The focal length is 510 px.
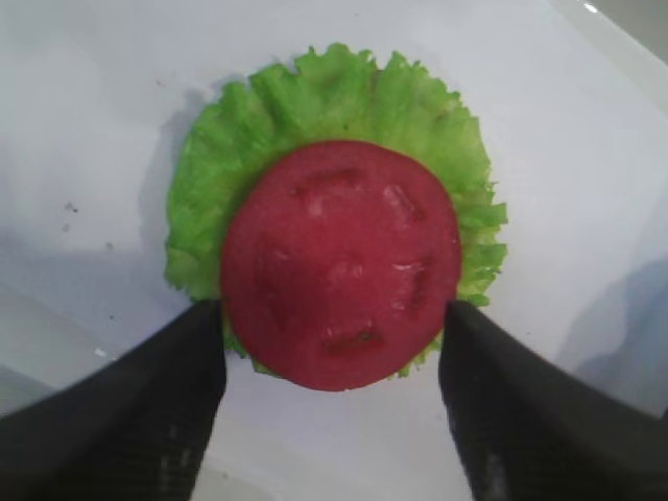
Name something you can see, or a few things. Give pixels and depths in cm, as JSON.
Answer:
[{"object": "red tomato slice", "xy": [339, 266], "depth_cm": 15.8}]

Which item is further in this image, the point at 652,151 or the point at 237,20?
the point at 652,151

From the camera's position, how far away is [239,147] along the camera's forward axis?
0.523 ft

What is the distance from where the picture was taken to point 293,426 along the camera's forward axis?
20.1 cm

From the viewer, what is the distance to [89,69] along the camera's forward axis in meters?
0.17

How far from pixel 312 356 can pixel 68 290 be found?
8.9cm

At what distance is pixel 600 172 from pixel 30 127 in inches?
8.30

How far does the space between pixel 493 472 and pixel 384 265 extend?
7.9cm

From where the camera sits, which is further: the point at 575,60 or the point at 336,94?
the point at 575,60

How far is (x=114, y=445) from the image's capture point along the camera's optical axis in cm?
6.4

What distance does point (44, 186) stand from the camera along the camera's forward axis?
172mm

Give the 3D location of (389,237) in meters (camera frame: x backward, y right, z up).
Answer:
(-0.160, 0.017, -0.001)

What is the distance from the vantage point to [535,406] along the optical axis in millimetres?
73

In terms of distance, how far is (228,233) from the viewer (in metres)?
0.16

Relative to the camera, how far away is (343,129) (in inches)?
6.46

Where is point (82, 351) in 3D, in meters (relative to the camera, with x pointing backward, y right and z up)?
(-0.183, -0.090, -0.041)

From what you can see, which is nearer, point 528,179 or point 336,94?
point 336,94
